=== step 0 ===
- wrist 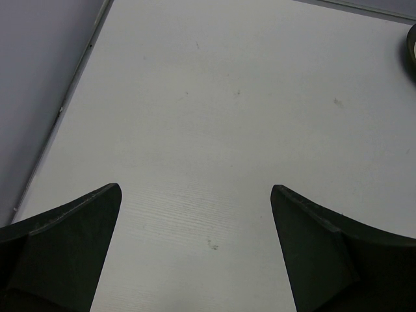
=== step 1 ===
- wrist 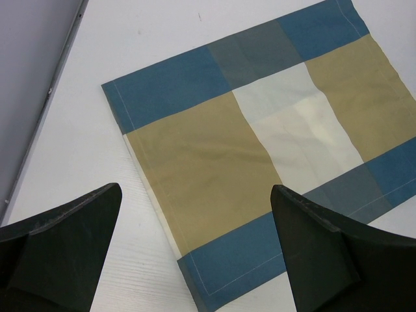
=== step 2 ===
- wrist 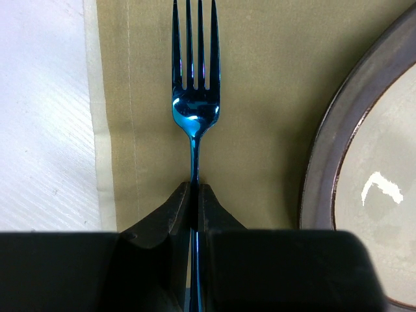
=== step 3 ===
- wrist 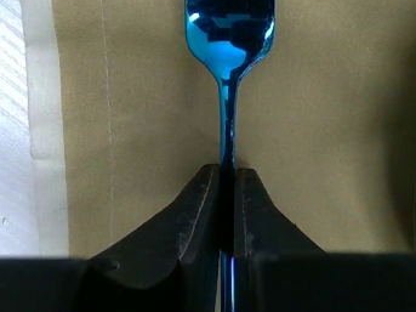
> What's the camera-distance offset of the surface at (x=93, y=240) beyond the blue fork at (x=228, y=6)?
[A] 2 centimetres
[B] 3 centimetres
B
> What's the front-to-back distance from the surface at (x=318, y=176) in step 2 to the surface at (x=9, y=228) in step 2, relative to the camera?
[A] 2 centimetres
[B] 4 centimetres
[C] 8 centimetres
A
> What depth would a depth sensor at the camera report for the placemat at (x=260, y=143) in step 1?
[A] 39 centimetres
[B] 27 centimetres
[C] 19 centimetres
A
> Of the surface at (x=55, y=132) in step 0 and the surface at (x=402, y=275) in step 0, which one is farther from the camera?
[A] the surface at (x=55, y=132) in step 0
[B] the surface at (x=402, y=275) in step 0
A
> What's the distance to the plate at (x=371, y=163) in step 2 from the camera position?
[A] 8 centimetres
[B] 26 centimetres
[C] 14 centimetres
C
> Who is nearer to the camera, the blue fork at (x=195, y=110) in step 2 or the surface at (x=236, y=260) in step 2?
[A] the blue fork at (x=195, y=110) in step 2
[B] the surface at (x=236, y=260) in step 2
B
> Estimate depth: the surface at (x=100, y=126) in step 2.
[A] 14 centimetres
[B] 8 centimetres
A
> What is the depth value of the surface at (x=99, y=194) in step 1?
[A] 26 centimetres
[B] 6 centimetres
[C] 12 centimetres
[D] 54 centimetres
C
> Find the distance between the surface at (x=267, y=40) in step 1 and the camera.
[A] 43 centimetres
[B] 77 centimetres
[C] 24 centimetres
A
